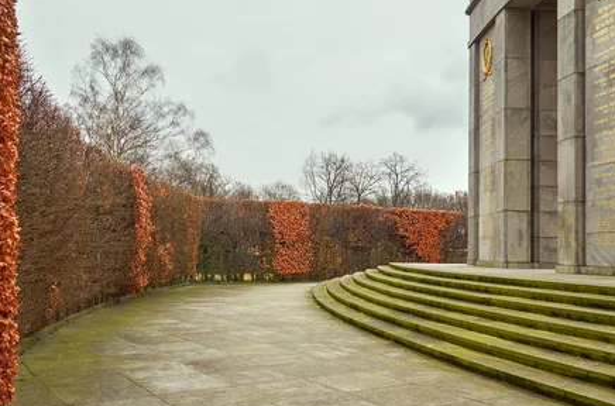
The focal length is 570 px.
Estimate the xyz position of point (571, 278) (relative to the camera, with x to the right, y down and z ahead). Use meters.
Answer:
(4.69, 1.35, 10.30)

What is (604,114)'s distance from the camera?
11843 millimetres

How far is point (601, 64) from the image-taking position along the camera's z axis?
12.0m

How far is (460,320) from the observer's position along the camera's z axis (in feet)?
28.6

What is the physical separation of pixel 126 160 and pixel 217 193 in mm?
20735

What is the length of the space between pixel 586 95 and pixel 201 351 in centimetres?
969

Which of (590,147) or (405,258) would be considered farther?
(405,258)

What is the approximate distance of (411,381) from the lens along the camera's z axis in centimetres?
648

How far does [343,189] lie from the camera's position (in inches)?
2190

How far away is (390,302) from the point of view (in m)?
11.2

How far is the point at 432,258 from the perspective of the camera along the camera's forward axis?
27.6 m

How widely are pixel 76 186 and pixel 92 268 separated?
8.59ft

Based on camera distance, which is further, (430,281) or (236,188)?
(236,188)

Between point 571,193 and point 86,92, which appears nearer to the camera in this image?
point 571,193

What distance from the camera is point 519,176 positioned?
15674 millimetres

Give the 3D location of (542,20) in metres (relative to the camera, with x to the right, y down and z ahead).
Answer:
(6.39, -4.97, 16.10)

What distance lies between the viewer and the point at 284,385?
20.3ft

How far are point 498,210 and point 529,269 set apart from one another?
1.90 metres

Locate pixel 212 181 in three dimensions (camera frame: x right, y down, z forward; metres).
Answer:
(-8.56, -1.94, 50.55)

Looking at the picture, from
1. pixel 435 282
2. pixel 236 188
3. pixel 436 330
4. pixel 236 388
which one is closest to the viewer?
pixel 236 388

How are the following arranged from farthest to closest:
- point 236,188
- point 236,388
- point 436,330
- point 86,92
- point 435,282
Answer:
1. point 236,188
2. point 86,92
3. point 435,282
4. point 436,330
5. point 236,388

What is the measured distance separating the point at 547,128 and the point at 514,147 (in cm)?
108

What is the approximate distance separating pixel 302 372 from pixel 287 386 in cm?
69
